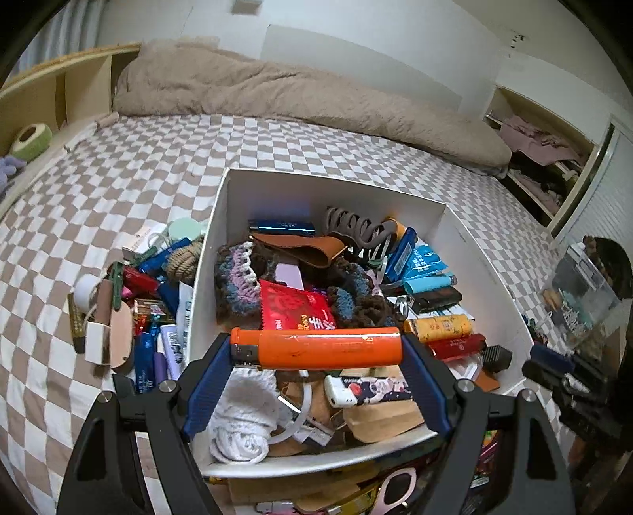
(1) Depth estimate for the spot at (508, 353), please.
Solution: 0.190 m.
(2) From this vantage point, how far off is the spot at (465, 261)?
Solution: 0.283 m.
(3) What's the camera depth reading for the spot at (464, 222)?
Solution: 0.561 m.
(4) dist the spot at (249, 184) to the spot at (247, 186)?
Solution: 0.004 m.
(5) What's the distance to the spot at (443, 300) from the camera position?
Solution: 0.234 m.
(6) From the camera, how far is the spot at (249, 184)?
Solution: 0.249 m.
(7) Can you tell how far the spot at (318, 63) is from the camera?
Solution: 0.827 m.
